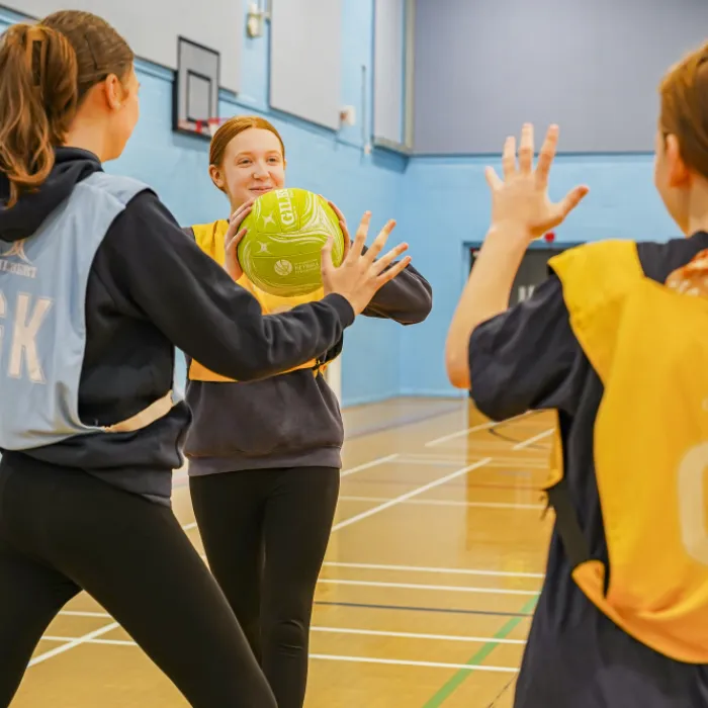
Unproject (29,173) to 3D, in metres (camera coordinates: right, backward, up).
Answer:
(-0.55, -2.05, 0.31)

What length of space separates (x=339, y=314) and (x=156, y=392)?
40 cm

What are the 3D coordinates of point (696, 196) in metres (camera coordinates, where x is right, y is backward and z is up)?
(0.44, -1.54, 0.20)

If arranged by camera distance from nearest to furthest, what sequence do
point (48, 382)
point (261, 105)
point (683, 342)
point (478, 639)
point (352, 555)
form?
point (683, 342) → point (48, 382) → point (478, 639) → point (352, 555) → point (261, 105)

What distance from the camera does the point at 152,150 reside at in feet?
31.1

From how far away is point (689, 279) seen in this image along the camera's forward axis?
4.83ft

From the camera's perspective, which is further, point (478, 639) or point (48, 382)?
point (478, 639)

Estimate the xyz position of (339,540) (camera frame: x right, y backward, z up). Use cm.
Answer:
(-8, -649, -101)

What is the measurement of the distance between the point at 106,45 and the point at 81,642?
3.00 metres

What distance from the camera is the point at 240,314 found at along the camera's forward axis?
6.81 feet

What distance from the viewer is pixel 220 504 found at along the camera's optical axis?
294 cm

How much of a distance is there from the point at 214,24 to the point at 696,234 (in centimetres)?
948

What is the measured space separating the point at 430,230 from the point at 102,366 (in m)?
14.1

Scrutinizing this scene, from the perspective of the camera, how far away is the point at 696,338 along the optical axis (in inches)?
57.2

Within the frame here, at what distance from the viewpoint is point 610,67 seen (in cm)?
1546

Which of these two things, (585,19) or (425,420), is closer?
(425,420)

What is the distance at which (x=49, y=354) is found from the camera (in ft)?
6.63

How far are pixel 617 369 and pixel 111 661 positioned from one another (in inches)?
129

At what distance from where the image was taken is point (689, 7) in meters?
15.3

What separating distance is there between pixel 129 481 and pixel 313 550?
93 cm

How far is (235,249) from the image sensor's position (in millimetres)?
2863

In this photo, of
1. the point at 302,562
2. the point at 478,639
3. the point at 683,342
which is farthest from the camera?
the point at 478,639

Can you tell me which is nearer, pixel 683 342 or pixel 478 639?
pixel 683 342
